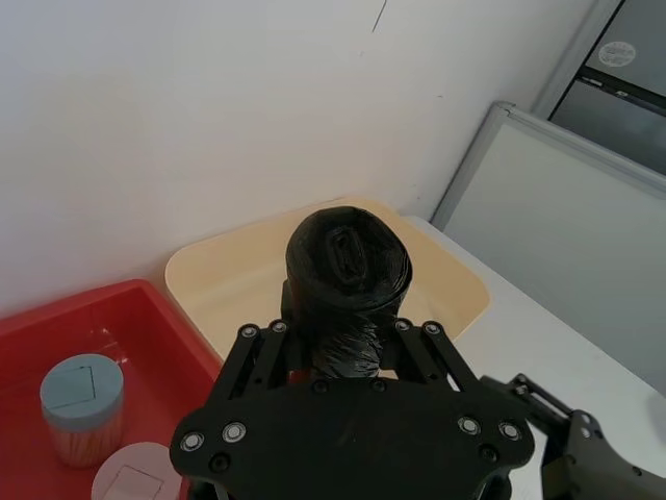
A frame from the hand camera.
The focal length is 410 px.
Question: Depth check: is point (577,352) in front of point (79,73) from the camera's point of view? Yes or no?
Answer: No.

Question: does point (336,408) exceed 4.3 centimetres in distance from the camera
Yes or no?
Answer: Yes.

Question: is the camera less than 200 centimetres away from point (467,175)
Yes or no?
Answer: Yes.

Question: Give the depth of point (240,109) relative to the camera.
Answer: Somewhere near 37.6 centimetres.

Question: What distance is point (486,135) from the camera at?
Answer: Roughly 79.5 centimetres.

